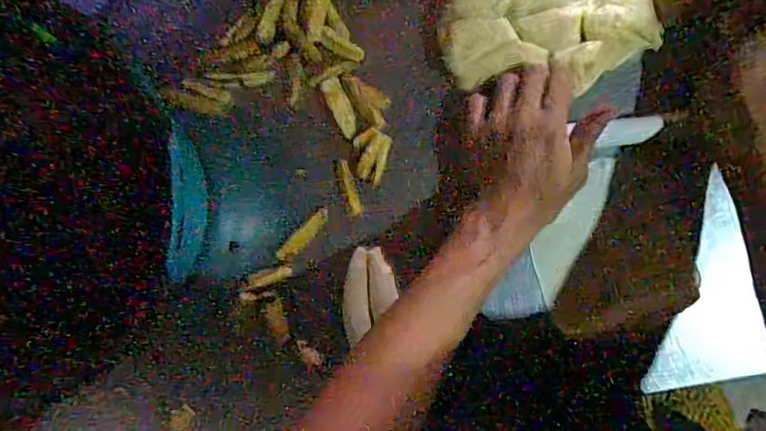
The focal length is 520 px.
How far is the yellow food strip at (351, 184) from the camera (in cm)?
46.8
